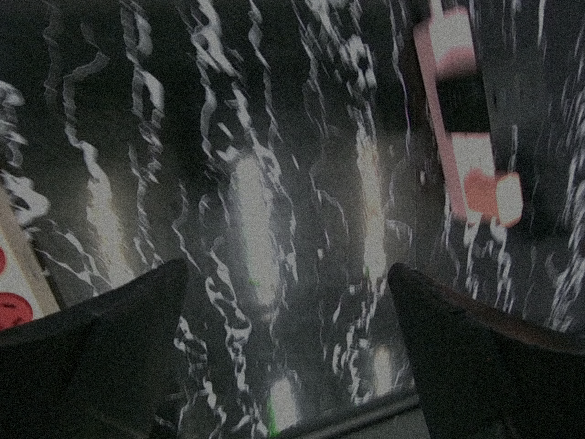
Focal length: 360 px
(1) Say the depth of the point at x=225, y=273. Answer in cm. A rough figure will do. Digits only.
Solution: 34
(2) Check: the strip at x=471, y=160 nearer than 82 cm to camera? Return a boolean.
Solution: True
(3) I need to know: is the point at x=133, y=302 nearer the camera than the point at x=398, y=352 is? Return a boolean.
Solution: True
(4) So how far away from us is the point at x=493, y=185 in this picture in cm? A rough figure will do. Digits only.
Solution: 33
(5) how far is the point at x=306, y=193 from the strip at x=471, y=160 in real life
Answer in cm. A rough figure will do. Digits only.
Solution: 17
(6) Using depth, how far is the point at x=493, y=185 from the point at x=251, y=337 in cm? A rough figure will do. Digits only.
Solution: 28
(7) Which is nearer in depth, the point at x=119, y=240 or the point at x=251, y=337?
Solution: point at x=119, y=240
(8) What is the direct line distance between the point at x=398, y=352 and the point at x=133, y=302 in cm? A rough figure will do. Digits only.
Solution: 39
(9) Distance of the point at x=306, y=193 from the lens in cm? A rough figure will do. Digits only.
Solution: 34
